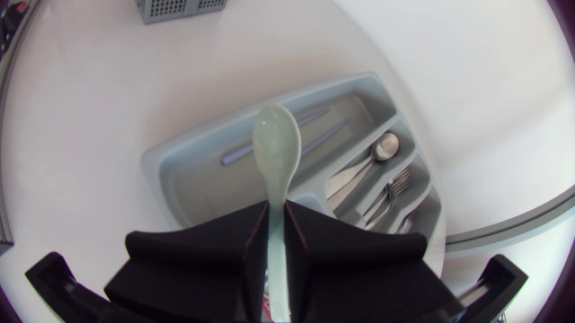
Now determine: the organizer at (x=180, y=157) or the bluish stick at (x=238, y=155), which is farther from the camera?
the bluish stick
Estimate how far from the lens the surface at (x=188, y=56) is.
221 mm
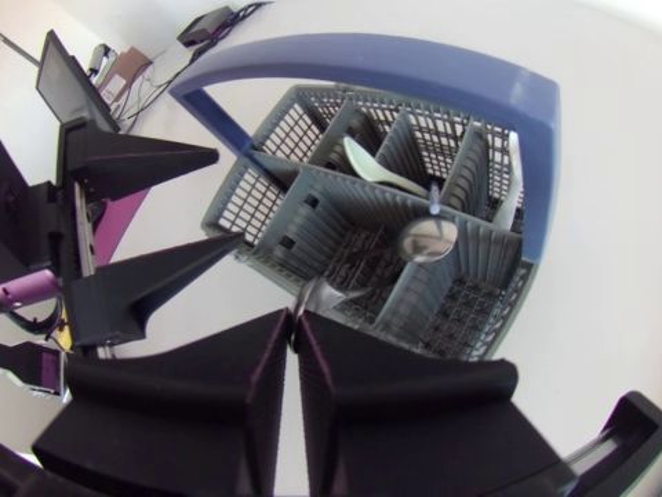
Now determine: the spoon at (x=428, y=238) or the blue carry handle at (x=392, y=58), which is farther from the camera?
the spoon
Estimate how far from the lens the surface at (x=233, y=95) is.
530 mm
